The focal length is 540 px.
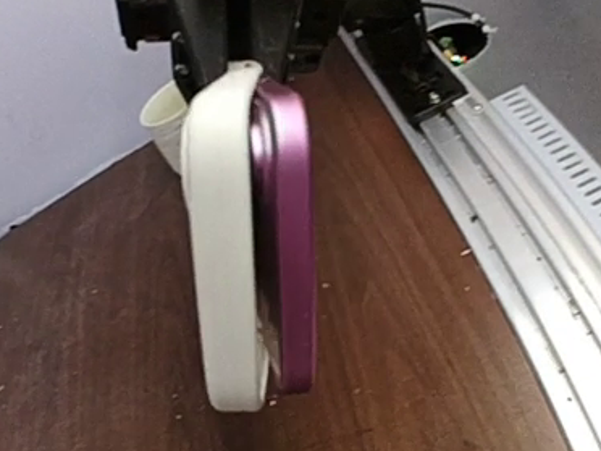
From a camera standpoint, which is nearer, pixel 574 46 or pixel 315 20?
pixel 315 20

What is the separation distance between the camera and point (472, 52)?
1.835ft

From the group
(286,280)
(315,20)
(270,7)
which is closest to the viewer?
(286,280)

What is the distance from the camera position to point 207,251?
0.105m

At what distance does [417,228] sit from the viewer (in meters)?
0.448

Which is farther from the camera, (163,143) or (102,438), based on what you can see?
(163,143)

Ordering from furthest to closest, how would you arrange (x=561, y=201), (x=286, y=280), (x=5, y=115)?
(x=5, y=115) → (x=561, y=201) → (x=286, y=280)

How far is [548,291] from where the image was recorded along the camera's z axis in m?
0.359

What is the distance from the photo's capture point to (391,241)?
45.3 centimetres

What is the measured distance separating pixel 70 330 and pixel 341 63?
459 millimetres

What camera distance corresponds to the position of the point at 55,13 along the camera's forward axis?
2.175 ft

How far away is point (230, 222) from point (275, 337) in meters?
0.028

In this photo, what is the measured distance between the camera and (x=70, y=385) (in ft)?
1.696

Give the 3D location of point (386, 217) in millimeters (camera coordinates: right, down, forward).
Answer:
(75, -7, 471)

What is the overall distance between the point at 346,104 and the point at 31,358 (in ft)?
1.551

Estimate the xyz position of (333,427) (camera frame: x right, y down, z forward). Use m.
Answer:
(0.025, 0.143, 0.369)

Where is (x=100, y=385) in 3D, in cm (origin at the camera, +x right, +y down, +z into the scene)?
(-19.6, 15.8, 49.6)

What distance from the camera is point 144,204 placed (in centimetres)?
66.1

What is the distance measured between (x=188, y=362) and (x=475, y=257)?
26.1cm

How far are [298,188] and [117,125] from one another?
76.6cm

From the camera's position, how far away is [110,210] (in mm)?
692

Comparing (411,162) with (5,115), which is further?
(5,115)

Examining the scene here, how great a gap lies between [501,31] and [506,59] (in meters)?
0.053
